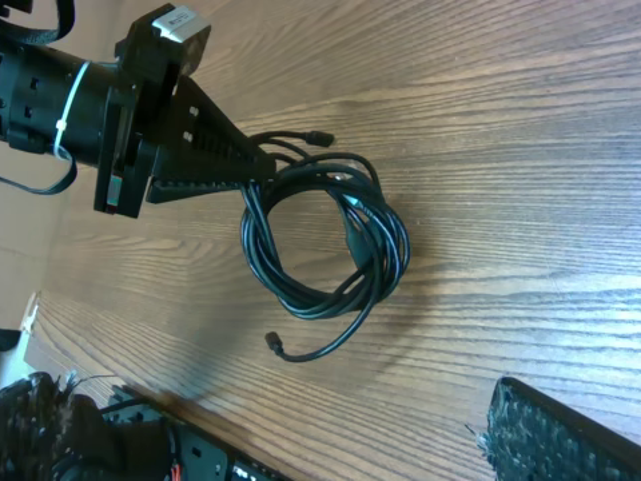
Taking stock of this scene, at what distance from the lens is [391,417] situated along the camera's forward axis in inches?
13.41

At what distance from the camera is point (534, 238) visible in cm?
31.1

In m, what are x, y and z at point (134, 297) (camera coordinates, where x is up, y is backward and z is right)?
(-0.083, -0.606, -0.271)

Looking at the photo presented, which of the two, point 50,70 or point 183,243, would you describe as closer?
point 50,70

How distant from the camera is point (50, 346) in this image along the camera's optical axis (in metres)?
0.746

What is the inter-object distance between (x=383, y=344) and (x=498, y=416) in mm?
268

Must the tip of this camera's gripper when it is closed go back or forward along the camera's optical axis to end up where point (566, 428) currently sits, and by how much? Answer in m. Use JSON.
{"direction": "back", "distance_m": 0.020}

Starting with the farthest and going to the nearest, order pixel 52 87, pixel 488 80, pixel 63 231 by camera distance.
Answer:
pixel 63 231, pixel 488 80, pixel 52 87

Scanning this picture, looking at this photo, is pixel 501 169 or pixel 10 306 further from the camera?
pixel 10 306

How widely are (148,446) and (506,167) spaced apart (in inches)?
16.09

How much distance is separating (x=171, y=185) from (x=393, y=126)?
0.759 ft

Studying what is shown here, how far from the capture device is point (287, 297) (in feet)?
0.920

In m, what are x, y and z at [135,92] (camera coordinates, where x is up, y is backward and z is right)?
(0.071, -0.200, -0.089)

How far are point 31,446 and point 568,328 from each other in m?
0.296

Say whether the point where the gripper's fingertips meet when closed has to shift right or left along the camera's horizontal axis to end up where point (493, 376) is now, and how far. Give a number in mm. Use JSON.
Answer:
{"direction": "right", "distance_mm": 125}

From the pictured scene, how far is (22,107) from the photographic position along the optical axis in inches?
7.94

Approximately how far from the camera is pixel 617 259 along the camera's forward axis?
0.280 metres

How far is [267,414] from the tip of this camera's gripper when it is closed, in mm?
347

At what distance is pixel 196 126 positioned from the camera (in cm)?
25.0

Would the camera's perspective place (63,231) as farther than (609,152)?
Yes

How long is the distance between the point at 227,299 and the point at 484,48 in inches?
13.73

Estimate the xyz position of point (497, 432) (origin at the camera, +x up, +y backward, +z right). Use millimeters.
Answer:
(-41, -96, 37)

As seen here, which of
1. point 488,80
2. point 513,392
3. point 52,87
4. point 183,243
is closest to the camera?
point 513,392

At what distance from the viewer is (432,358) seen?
1.092ft

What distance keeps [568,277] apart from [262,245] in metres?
0.198

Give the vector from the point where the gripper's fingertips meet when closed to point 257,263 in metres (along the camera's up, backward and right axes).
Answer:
(0.019, -0.183, -0.032)

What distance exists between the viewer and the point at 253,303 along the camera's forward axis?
45.7 cm
